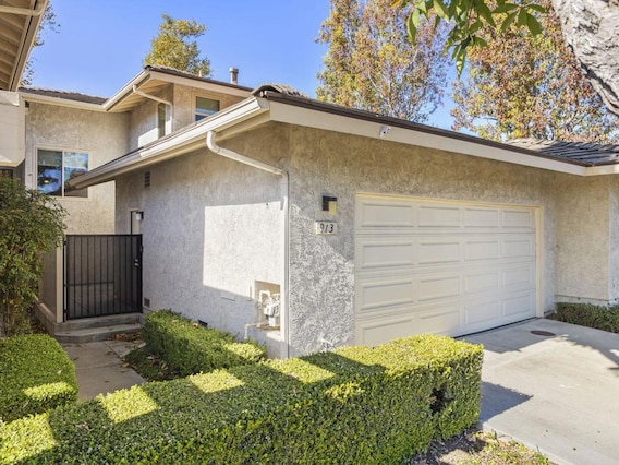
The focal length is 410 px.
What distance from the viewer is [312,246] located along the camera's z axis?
18.1 feet

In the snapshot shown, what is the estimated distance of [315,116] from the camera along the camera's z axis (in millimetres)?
4695

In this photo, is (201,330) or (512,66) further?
(512,66)

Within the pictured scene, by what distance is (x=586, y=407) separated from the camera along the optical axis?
16.3 ft

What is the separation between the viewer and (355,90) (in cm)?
2214

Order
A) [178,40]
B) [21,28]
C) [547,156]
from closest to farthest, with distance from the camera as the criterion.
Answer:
[21,28], [547,156], [178,40]

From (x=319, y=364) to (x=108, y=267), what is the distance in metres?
7.22

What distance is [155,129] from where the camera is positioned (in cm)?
1187

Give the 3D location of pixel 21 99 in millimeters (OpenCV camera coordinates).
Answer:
(-1800, -827, 2524)

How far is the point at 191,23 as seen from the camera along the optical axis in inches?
910

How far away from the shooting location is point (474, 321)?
26.8ft

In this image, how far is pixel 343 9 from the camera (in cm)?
2194

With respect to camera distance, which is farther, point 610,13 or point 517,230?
point 517,230

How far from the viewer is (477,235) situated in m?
8.27

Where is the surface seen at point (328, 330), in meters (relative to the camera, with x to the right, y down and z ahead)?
(0.26, 1.34, 5.69)

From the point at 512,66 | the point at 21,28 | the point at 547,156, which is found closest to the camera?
the point at 21,28

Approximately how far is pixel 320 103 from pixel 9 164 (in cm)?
306

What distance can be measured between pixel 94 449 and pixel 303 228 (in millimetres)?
3473

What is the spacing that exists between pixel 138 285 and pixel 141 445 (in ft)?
25.2

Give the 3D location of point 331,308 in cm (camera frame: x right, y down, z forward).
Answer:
(31, 105, 571)

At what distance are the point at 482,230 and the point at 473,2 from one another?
17.7ft

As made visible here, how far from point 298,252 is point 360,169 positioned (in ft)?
5.32

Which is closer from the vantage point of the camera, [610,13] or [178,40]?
[610,13]
